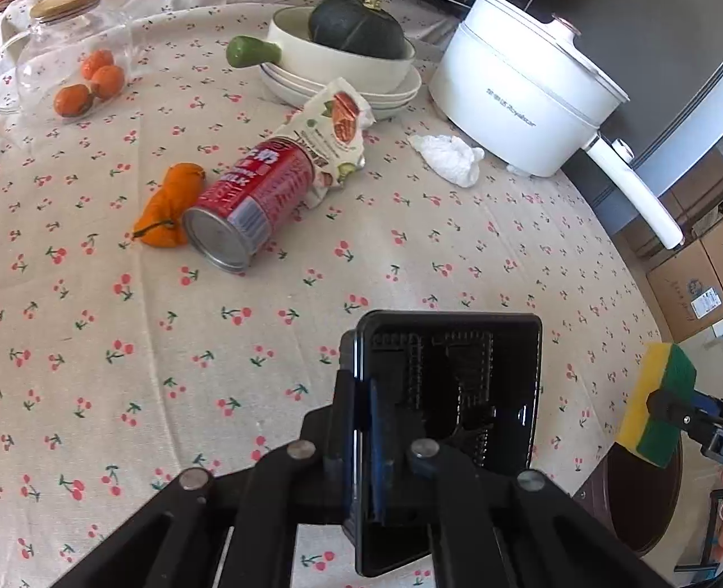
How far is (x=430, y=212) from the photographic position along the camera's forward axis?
28.5cm

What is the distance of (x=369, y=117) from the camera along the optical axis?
0.257 metres

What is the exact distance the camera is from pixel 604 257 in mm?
377

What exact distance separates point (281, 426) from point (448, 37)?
0.593 metres

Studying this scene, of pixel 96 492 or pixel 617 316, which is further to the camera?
pixel 617 316

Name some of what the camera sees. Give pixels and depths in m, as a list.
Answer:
- black plastic tray [447,386]: 0.151 m
- table [96,307]: 0.165 m

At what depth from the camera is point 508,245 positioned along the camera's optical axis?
302 mm

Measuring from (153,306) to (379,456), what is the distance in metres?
0.168

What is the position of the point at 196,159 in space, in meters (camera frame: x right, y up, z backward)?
(-0.131, 0.107, -0.238)

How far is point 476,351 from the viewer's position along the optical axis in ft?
0.511

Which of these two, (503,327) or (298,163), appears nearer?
(503,327)

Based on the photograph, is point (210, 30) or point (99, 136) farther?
point (210, 30)

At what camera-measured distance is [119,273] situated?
0.588 ft

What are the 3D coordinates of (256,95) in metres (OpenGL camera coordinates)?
(-0.107, 0.203, -0.300)

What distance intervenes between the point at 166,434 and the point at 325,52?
0.298m

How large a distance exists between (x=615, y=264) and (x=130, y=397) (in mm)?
536

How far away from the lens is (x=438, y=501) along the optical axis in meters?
0.060

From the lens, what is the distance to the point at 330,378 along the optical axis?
19.9 cm
